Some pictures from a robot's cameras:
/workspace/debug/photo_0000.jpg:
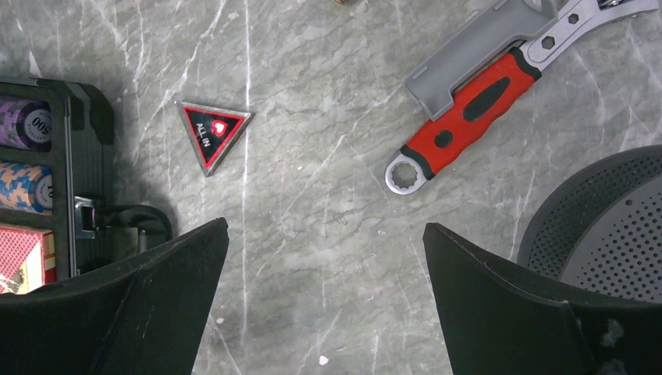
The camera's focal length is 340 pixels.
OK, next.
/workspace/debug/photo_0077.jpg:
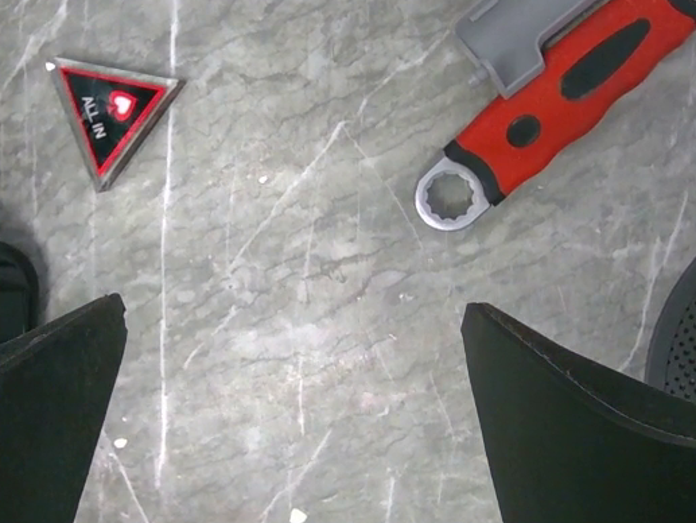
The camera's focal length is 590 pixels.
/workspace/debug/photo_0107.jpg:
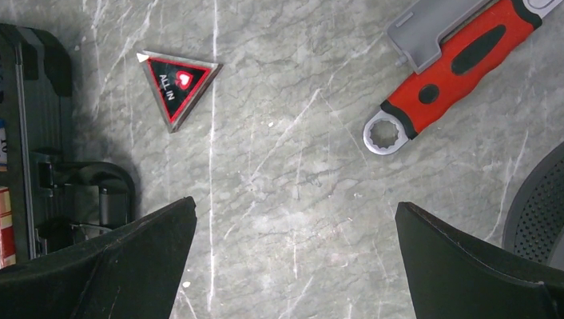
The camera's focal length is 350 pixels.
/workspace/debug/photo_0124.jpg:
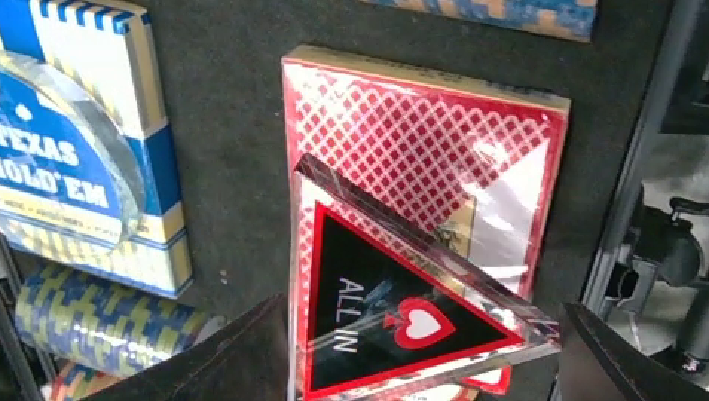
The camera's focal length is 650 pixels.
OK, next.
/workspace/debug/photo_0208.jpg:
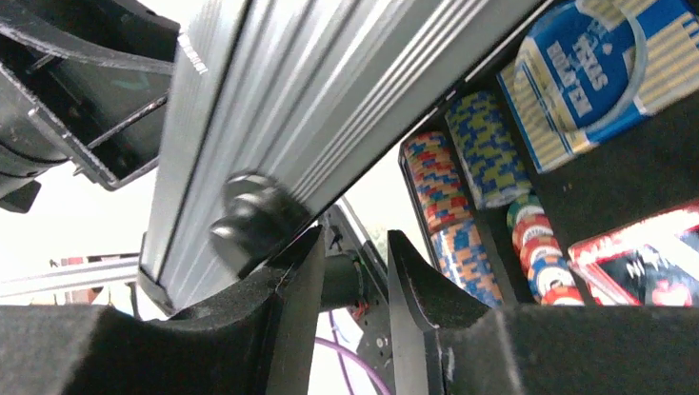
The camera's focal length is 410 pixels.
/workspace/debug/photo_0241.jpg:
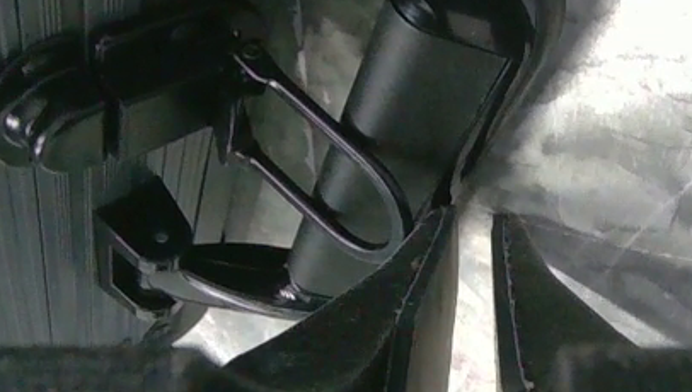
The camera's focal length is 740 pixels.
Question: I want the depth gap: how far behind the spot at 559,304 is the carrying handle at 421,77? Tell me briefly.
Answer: 2.6 centimeters, approximately.

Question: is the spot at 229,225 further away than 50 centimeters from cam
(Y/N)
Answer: N

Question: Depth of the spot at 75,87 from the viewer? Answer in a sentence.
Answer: The camera is 13.4 centimeters from the spot at 75,87.

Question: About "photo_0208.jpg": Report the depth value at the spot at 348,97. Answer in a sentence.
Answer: Its depth is about 8.4 centimeters.

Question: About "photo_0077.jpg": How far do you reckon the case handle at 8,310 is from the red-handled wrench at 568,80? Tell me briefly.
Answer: About 28.7 centimeters apart.

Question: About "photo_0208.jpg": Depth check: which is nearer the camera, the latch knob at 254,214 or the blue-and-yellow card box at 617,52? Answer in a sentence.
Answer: That would be the latch knob.

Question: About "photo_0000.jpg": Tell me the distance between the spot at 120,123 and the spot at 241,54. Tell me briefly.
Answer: Looks like 13.4 centimeters.

